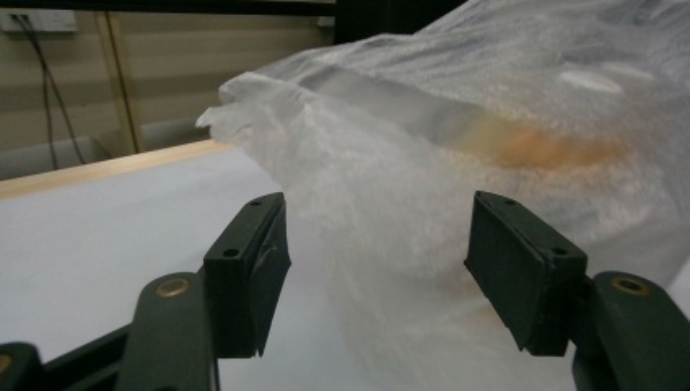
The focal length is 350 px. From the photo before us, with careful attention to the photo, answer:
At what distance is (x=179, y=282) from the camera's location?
68 millimetres

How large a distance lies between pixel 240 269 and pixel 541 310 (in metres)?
0.060

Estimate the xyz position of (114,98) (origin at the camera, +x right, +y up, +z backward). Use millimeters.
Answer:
(-843, 356, -1282)

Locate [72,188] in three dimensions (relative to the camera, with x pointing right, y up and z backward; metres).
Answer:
(-0.253, 0.007, -0.325)

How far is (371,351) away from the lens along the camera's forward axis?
226mm

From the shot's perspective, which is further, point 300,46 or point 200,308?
point 300,46

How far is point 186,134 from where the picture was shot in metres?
1.528

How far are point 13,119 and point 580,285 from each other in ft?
4.933

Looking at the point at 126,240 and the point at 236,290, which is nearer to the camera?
the point at 236,290

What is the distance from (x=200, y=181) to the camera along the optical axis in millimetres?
358

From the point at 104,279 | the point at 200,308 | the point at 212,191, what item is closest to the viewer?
the point at 200,308

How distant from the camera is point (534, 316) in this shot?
0.070m

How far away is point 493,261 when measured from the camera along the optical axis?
87 millimetres

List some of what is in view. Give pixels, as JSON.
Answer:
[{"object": "bag", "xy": [489, 147]}]

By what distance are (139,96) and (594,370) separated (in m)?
1.590

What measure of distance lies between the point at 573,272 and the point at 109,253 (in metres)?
0.301

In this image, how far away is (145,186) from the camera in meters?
0.340

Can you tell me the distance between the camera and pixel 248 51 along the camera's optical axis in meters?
1.517
